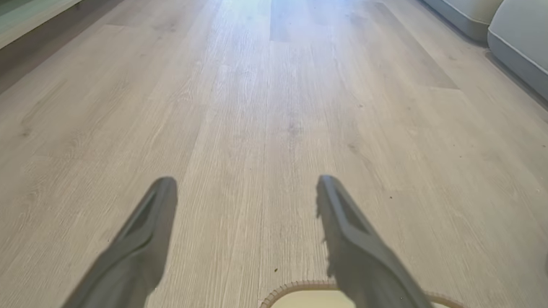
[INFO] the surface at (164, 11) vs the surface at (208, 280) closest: The surface at (208, 280)
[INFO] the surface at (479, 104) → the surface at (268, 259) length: 40.9 inches
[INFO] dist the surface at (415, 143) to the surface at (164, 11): 54.5 inches
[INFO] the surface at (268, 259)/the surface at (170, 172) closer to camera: The surface at (268, 259)
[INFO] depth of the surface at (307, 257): 27.1 inches
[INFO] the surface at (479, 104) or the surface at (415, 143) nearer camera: The surface at (415, 143)
